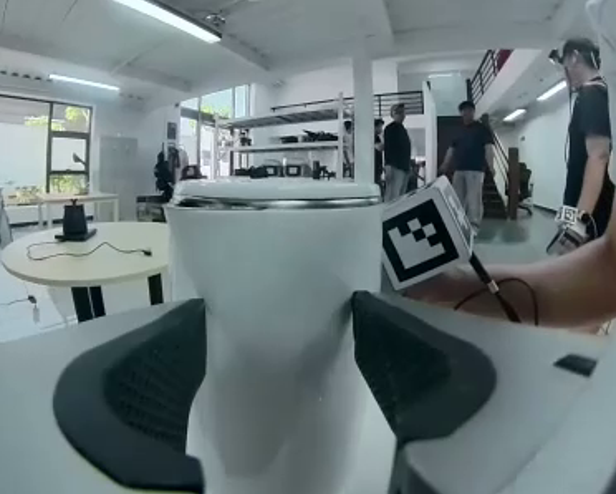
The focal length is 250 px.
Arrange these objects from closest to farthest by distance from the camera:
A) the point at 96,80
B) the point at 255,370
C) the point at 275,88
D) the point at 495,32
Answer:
the point at 255,370
the point at 495,32
the point at 96,80
the point at 275,88

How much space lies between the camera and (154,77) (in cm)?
282.7

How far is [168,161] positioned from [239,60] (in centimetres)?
282.7

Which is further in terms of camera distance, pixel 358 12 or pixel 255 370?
pixel 358 12

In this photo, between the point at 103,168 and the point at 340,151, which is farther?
the point at 103,168

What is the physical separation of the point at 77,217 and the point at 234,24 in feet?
8.272

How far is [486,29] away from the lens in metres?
1.801

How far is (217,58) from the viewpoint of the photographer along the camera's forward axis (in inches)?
104.15

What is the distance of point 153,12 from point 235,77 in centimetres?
213.5

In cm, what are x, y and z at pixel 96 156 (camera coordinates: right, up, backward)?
(-376.0, 142.0, -334.1)

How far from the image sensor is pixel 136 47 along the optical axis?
2.037 m

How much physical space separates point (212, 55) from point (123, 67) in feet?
4.568

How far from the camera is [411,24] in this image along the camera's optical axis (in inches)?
77.11

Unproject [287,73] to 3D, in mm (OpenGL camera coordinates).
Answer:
(-257, 2424, -2958)

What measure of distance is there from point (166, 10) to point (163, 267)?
78.32 inches

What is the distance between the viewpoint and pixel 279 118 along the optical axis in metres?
2.804

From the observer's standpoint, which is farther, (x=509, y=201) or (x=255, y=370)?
(x=509, y=201)

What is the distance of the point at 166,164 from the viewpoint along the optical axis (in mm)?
4356

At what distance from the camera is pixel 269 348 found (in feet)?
0.326

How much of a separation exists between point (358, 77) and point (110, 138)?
4.303 metres

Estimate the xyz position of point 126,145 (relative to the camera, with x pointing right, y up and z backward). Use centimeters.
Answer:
(-341.0, 176.5, -369.5)

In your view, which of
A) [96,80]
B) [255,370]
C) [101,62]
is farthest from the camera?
[96,80]

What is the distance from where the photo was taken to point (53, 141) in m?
2.820
